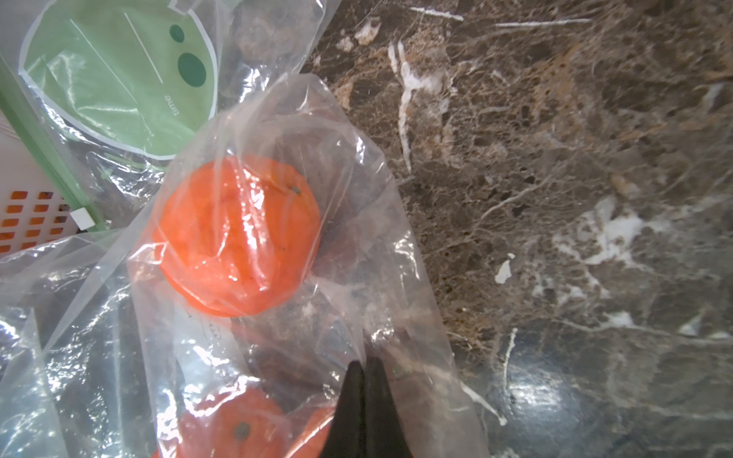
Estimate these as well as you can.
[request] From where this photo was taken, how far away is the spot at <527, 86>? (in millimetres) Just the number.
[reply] 125
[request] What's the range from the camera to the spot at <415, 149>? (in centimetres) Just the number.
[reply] 14.1
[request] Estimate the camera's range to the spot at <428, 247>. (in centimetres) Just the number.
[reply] 13.8
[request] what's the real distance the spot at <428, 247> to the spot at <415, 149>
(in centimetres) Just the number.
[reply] 5.1
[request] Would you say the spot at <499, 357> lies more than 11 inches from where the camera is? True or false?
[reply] False.
